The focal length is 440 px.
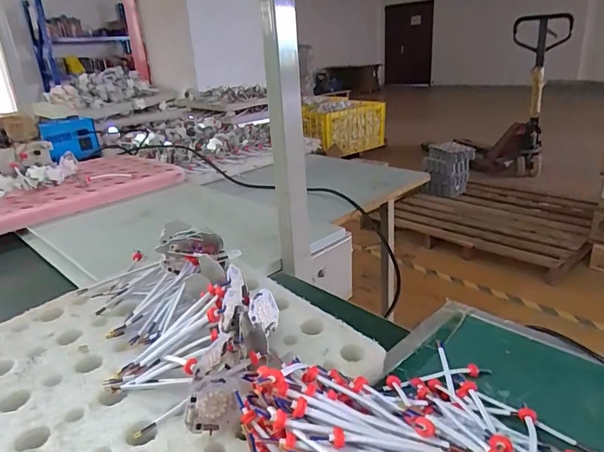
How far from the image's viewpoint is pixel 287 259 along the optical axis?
0.698m

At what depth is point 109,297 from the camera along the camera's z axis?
556mm

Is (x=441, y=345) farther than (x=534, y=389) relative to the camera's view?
Yes

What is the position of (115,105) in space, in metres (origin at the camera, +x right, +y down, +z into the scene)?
(-0.842, -0.545, 1.995)

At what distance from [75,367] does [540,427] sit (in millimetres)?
461

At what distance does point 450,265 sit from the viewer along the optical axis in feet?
7.320

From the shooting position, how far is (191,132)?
5.649 feet

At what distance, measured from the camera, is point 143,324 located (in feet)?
1.627

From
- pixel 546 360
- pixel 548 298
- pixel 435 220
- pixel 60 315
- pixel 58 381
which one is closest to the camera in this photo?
pixel 58 381

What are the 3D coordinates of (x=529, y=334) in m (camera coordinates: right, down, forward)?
(0.278, 0.133, 0.541)

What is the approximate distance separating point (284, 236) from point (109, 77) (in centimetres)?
159.4

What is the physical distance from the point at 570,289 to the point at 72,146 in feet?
6.866

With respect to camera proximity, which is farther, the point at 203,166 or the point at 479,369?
the point at 203,166

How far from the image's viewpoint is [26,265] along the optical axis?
0.865 metres

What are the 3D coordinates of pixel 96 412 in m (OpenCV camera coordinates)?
(-0.190, 0.173, 0.409)

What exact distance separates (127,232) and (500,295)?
1705 millimetres

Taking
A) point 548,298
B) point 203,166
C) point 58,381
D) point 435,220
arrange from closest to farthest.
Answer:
point 58,381
point 203,166
point 548,298
point 435,220

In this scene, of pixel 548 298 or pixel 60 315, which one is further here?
pixel 548 298

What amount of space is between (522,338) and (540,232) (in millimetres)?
2101

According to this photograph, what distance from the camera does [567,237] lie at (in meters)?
2.240

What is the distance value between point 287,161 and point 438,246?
1933 millimetres

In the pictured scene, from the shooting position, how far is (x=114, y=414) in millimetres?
408

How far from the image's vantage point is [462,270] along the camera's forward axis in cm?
219.5
